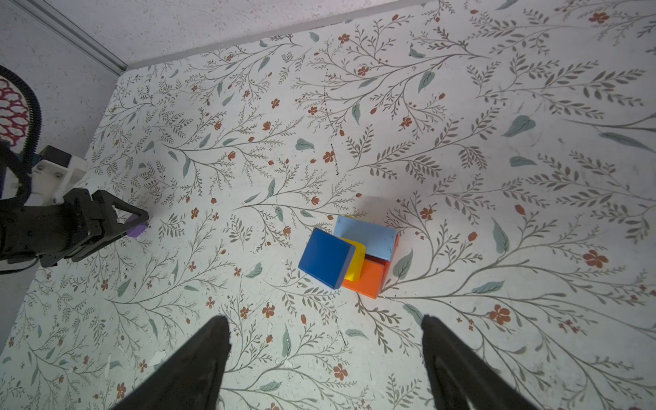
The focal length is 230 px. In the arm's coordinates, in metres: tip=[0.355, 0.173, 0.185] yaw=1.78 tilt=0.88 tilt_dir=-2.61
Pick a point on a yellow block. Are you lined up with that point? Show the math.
Yellow block: pixel (354, 278)
Where the gripper would land if lowered straight down: (380, 304)
Offset right in the picture ≈ -0.010 m
Offset up in the picture ≈ 0.024 m
Picture right, in the arm's axes = (cos(yaw), sin(yaw)) = (cos(1.78), sin(1.78)) = (-0.208, 0.978)
Picture up, in the arm's axes = (-sin(yaw), cos(yaw)) = (-0.978, -0.208)
Move = offset right * picture right + offset up * picture up = -0.010 * (-0.208, 0.978) + 0.024 * (-0.978, -0.208) = (-0.021, -0.015) m
Target = tip + move = (0.355, 0.173) + (-0.021, -0.015) = (0.334, 0.158) m
Distance to move = sqrt((-0.021)^2 + (-0.015)^2) = 0.026 m
Lined up (within 0.02 m)? 0.026 >= 0.02, so no
